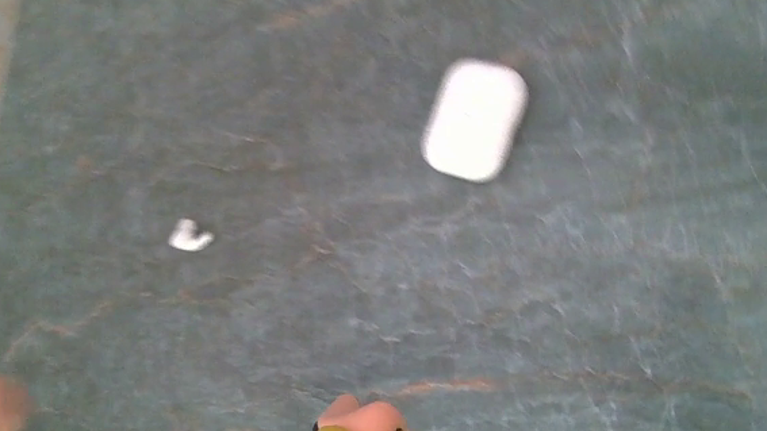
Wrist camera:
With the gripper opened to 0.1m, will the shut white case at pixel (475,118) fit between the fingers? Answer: Yep
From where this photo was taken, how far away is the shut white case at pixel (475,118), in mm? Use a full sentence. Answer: The camera is separated from the shut white case at pixel (475,118) by 268mm.
